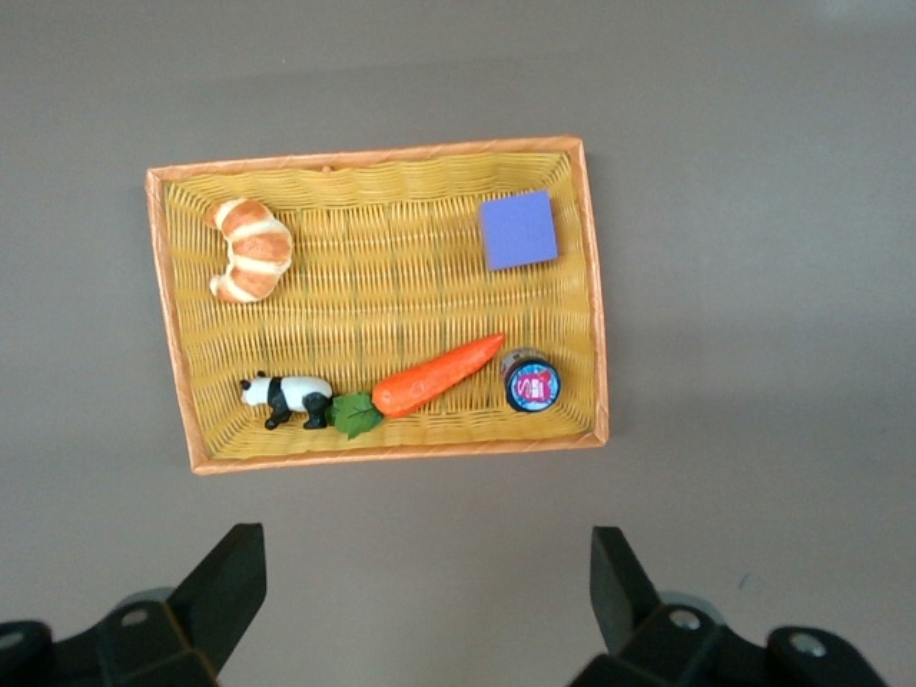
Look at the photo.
Work out how much the end effector should move sideways and vertically to point at the croissant located at (259, 239). I need it in m. Answer in JSON. Positive means left and down. Answer: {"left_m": 0.18, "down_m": -0.13}
Before approaching the basket located at (390, 285), how far must I move horizontally and vertically to be lined up? I need it in m. Answer in JSON. Use signs: + is left and down. Answer: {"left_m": 0.06, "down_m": -0.09}
Ignoring left-right and up-down, how far ahead of the fingers along the tool axis is the basket located at (390, 285)? I need it in m. Answer in JSON. Answer: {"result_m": 0.40}
Let me know the depth of the croissant located at (259, 239). I need it in m. Answer in JSON. Answer: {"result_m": 0.50}
